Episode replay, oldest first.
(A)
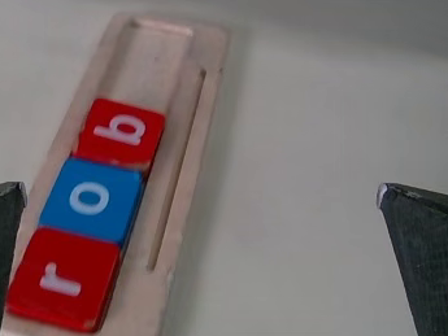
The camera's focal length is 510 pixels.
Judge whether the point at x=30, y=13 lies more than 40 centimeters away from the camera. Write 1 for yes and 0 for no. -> 0
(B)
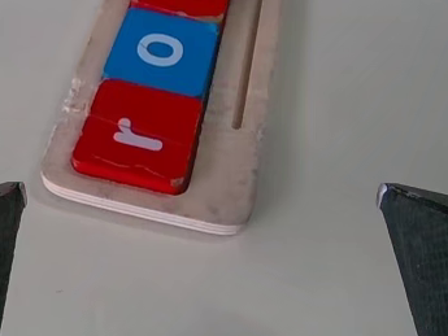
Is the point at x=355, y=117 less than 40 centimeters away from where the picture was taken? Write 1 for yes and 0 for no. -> 1
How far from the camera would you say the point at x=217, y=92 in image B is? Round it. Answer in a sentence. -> Relative to the camera, the point at x=217, y=92 in image B sits at a depth of 15 centimeters.
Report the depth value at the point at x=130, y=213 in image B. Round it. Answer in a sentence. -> By my estimate, the point at x=130, y=213 in image B is 13 centimeters from the camera.
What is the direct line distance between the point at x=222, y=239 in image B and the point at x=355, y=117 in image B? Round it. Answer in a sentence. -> As the crow flies, the point at x=222, y=239 in image B to the point at x=355, y=117 in image B is 6 centimeters.
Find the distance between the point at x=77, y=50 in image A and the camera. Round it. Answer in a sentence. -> From the lens, the point at x=77, y=50 in image A is about 23 centimeters away.
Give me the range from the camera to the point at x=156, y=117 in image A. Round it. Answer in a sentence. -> The camera is separated from the point at x=156, y=117 in image A by 21 centimeters.
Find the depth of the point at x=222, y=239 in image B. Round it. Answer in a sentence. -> Seen from the camera, the point at x=222, y=239 in image B lies at a depth of 14 centimeters.
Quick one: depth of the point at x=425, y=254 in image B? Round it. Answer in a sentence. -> From where the picture was taken, the point at x=425, y=254 in image B is about 9 centimeters away.
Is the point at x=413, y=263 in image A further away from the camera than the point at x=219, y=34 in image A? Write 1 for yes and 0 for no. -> 0
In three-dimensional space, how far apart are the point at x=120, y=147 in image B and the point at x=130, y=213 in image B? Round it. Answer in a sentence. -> distance from the point at x=120, y=147 in image B to the point at x=130, y=213 in image B is roughly 2 centimeters
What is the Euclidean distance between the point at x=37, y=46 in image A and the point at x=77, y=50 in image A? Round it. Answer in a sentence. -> The point at x=77, y=50 in image A lies at a distance from the point at x=37, y=46 in image A of about 2 centimeters.
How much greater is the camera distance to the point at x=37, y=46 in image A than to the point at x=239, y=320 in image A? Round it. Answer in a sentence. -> Taking the point at x=239, y=320 in image A as the reference, the point at x=37, y=46 in image A is farther away by 5 centimeters.
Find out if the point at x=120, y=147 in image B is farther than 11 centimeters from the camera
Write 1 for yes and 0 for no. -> 1
